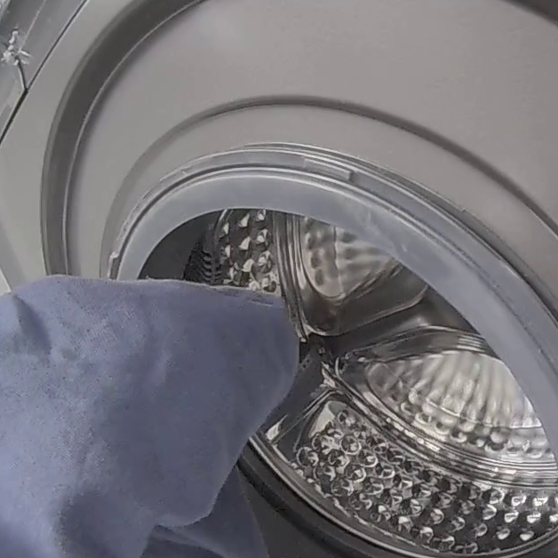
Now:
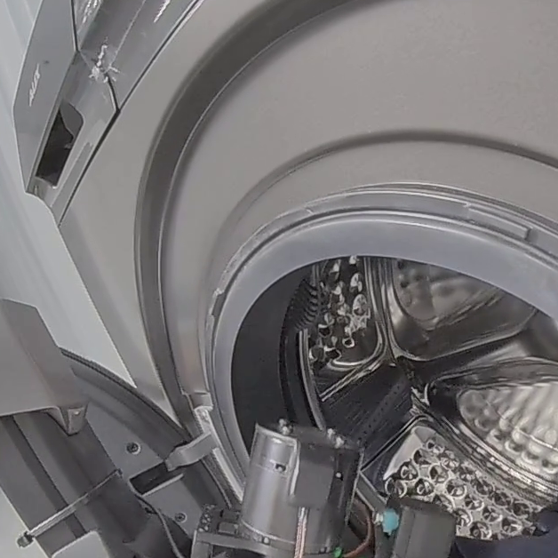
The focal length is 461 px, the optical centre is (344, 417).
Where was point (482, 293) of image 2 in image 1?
[383, 267]
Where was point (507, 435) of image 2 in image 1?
[418, 407]
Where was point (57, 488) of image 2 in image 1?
moved
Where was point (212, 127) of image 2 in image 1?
[110, 101]
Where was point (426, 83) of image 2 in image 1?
[284, 56]
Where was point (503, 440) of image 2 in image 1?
[413, 411]
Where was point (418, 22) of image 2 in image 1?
[277, 2]
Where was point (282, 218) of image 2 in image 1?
[170, 182]
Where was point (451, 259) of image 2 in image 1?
[308, 209]
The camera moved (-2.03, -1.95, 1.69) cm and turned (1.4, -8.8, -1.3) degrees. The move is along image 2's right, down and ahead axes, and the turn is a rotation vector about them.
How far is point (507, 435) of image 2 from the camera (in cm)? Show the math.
In image 1: (418, 407)
Lens distortion: too large to triangulate
Depth: about 55.0 cm
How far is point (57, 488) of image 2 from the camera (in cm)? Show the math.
In image 1: it moved, so can't triangulate
Depth: about 20.2 cm
